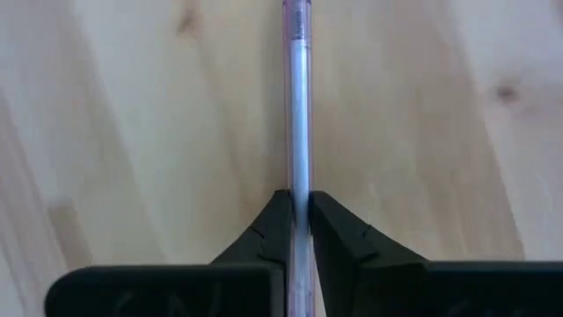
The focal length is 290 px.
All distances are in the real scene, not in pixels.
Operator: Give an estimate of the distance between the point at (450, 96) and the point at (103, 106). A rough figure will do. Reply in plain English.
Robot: Estimated: 120 millimetres.
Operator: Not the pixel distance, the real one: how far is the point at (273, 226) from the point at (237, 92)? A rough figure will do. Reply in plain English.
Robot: They're about 48 millimetres apart.
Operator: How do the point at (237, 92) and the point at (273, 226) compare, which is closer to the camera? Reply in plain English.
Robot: Pretty sure it's the point at (273, 226).
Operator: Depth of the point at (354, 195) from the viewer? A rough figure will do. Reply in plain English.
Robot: Its depth is about 100 millimetres.
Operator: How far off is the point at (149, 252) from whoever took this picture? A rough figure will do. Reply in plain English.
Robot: The depth is 108 millimetres.
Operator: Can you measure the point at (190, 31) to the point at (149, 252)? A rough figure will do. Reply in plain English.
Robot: That's roughly 82 millimetres.
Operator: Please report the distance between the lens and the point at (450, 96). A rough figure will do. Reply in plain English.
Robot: I'd say 94 millimetres.
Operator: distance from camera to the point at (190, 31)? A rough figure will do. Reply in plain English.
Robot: It's 98 millimetres away.
